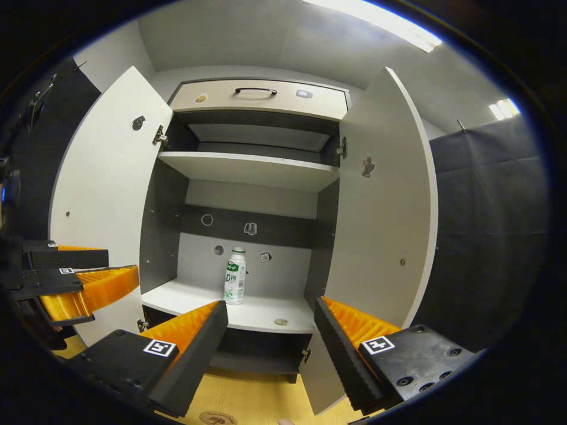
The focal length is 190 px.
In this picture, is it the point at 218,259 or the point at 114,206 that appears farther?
the point at 218,259

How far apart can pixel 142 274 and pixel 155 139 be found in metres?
0.400

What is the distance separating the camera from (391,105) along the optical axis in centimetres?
20.9

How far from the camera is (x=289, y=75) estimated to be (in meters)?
1.415

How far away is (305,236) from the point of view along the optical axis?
2.134 ft

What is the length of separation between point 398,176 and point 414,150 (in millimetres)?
48

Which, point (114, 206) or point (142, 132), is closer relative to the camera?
point (114, 206)

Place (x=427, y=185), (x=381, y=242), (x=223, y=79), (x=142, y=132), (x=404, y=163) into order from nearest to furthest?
(x=427, y=185) → (x=404, y=163) → (x=381, y=242) → (x=142, y=132) → (x=223, y=79)

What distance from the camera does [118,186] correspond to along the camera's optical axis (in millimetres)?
267

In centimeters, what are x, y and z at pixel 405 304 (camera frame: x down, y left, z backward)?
(11.4, -13.9, -15.4)

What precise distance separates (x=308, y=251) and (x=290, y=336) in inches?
16.24

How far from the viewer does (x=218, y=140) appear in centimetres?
65.3

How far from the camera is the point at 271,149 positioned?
694 mm

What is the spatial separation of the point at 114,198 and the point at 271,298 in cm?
56.7

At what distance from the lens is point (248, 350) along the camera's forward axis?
0.472 metres

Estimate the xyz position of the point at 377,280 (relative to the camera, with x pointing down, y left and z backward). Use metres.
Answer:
(0.107, -0.134, -0.227)

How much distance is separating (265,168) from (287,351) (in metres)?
0.695

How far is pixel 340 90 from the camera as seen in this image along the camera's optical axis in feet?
1.478

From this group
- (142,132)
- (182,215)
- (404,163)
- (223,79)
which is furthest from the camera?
(182,215)

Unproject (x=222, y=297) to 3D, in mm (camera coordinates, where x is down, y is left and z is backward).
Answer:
(302, 185, -510)

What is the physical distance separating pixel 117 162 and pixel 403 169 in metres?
0.480

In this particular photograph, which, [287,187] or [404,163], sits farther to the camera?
[287,187]

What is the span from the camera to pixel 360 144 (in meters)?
0.331
